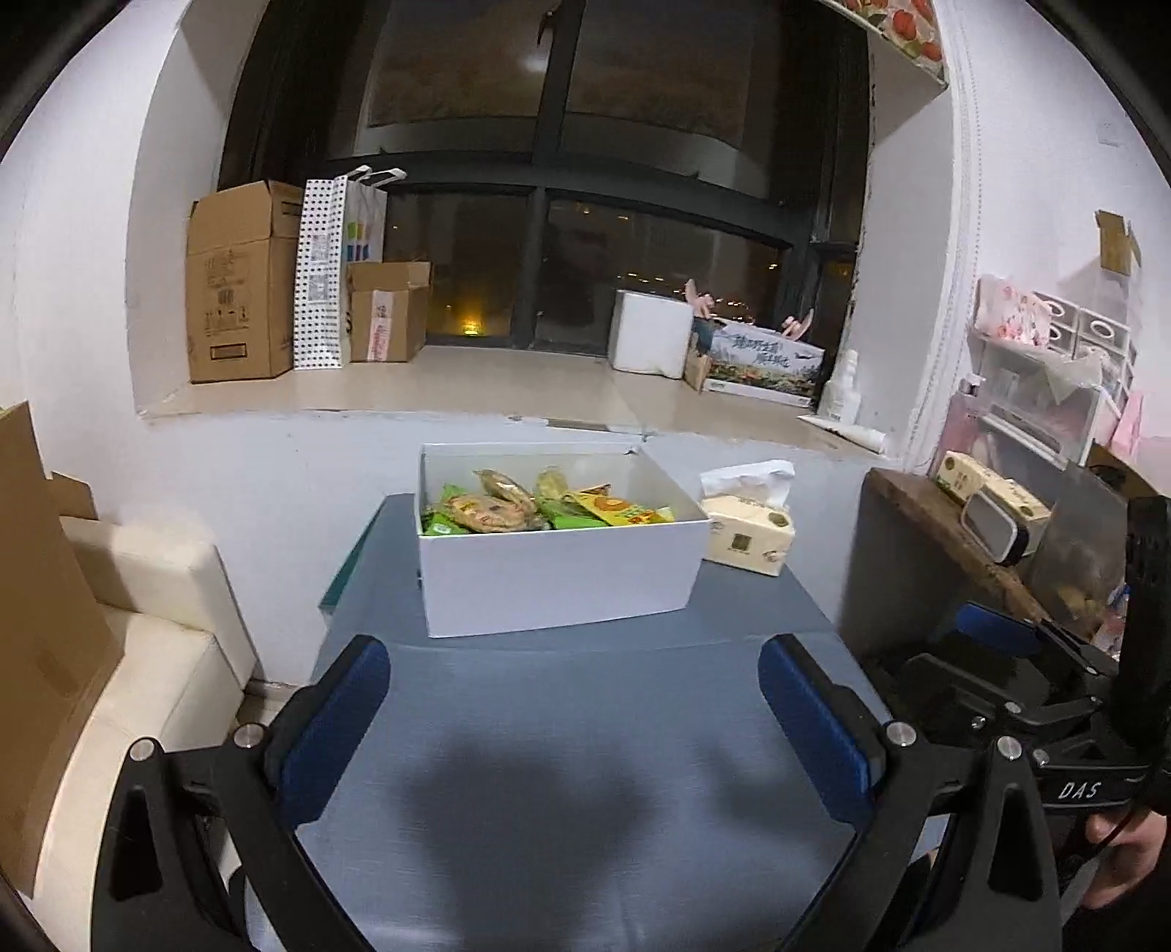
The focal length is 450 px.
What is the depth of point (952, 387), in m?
0.656
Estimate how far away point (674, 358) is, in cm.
97.0
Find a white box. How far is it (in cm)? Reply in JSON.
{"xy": [485, 583], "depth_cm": 39.6}
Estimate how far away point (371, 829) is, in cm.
23.4
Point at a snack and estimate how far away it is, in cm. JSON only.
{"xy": [481, 513], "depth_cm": 42.9}
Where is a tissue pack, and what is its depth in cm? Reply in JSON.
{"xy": [754, 537], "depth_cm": 55.6}
